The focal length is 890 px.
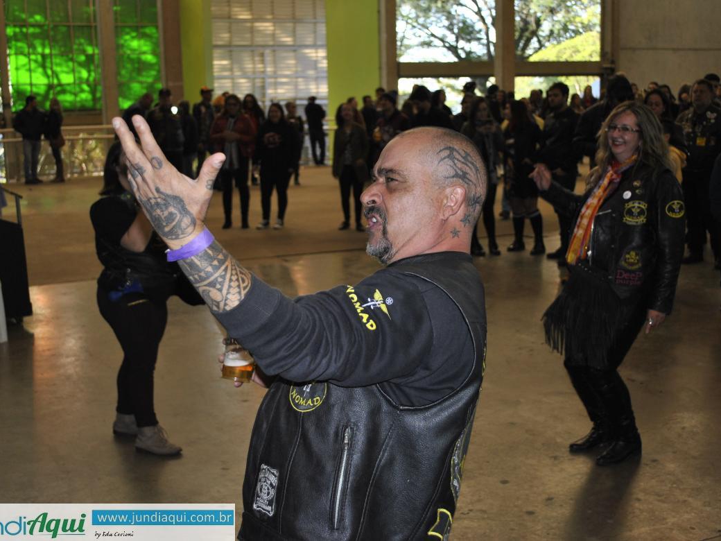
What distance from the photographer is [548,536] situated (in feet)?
12.3

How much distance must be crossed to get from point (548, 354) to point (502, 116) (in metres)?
9.47

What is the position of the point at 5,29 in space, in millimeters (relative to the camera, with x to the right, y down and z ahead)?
(-8877, -6031, 22188)

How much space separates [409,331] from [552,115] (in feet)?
29.5

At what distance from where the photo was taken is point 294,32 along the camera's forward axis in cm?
2476

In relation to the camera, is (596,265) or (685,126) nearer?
(596,265)

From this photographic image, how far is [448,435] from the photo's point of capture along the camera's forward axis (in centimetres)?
186

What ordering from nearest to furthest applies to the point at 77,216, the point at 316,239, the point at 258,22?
the point at 316,239
the point at 77,216
the point at 258,22

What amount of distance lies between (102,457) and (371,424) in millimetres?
3183

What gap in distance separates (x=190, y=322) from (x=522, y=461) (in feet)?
11.8

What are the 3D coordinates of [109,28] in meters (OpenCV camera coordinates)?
(-6.40, -6.19, 22.63)

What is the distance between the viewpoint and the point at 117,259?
4250 millimetres

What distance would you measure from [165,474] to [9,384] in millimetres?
1938

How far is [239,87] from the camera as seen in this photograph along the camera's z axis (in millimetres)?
24520

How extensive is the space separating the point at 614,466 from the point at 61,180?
16689 millimetres

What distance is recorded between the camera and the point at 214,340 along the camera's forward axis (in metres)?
6.71

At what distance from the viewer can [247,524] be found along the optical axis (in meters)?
1.99

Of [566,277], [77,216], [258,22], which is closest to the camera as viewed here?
[566,277]

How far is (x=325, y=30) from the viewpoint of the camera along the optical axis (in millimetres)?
24887

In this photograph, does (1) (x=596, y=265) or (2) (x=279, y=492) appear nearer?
(2) (x=279, y=492)

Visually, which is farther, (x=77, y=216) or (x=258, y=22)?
(x=258, y=22)

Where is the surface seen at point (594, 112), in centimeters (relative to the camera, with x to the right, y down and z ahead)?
(229, -155, 871)

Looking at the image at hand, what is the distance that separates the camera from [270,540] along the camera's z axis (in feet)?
6.23
